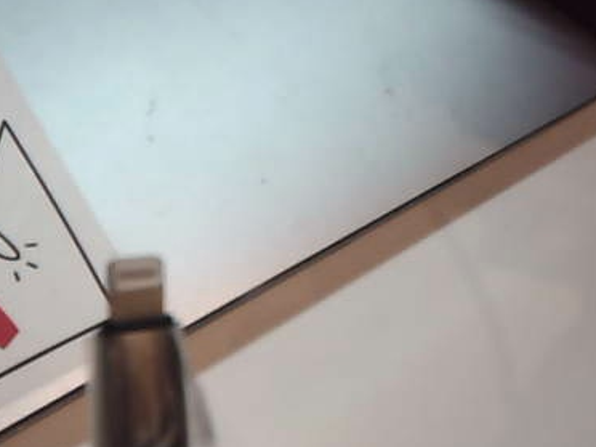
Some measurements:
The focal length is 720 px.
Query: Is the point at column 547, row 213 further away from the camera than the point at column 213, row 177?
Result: Yes.
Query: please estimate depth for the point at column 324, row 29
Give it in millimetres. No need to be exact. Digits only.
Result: 237
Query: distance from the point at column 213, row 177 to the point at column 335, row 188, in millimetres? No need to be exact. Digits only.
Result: 37
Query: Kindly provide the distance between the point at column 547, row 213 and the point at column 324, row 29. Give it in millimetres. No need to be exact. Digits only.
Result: 103
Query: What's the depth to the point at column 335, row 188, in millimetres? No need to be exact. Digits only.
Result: 214
